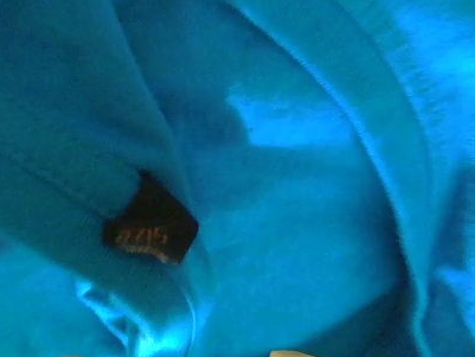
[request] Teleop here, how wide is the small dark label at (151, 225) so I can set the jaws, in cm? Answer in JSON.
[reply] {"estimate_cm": 1.6}
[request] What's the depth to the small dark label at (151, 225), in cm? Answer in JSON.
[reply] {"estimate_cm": 9.5}
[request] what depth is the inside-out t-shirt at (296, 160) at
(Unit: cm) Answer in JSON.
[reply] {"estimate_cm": 12.1}
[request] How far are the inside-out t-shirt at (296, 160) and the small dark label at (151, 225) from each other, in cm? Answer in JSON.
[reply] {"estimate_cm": 4.8}
